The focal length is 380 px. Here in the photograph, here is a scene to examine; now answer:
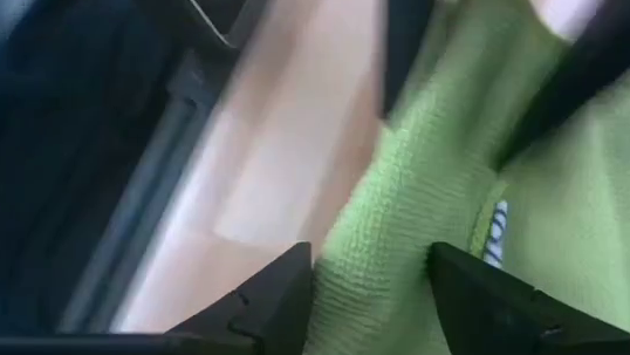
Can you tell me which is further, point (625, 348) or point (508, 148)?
point (508, 148)

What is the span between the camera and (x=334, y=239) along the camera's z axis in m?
0.097

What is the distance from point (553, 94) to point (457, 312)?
5.3cm

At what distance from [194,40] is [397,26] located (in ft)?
0.302

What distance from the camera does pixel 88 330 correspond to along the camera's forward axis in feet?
0.461

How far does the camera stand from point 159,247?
14.5 cm

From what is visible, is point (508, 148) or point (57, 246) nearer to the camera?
point (508, 148)

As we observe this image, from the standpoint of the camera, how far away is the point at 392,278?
0.094 metres

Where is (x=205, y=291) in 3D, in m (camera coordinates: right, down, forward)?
(-0.038, 0.040, 0.134)

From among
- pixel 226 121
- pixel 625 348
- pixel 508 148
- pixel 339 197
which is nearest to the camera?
pixel 625 348

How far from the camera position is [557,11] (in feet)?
0.447

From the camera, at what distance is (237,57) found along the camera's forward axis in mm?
167

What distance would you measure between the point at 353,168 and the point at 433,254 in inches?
1.82

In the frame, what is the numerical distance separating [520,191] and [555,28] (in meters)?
0.068

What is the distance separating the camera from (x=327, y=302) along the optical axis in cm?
9.4

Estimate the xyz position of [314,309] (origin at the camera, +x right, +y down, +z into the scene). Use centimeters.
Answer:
(0.0, 3.3, 9.5)

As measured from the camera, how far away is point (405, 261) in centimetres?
9.6

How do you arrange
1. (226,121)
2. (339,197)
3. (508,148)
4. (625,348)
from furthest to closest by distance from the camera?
1. (226,121)
2. (339,197)
3. (508,148)
4. (625,348)

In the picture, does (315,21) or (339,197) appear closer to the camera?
(339,197)

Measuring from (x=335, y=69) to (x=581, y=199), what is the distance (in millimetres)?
97

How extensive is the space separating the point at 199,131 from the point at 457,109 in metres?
0.105

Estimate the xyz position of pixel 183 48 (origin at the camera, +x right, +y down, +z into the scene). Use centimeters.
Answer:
(-5.7, -5.6, 17.0)

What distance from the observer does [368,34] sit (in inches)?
6.11
